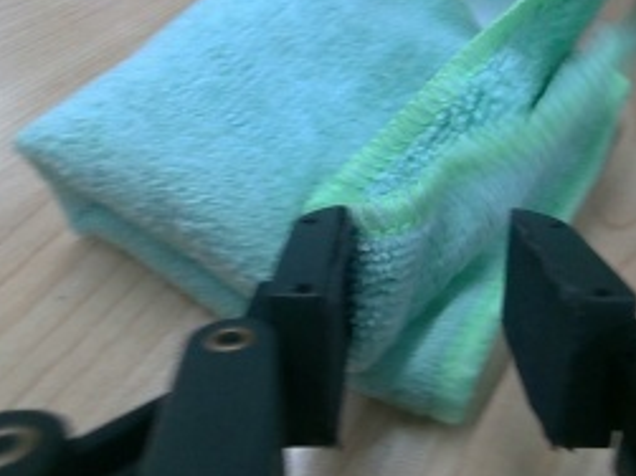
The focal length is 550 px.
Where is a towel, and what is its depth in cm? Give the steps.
Position in the image: (363, 89)
Edges: (183, 13), (552, 214)
Apparent size = sqrt((552 - 183)**2 + (214 - 13)**2) = 420 px
Physical size ~ 10.7 cm
Depth = focal length * physical size / apparent size = 550 * 10.7 / 420 = 14.0 cm
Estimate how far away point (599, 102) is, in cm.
14.8
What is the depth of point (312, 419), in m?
0.08
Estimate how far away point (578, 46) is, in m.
0.15
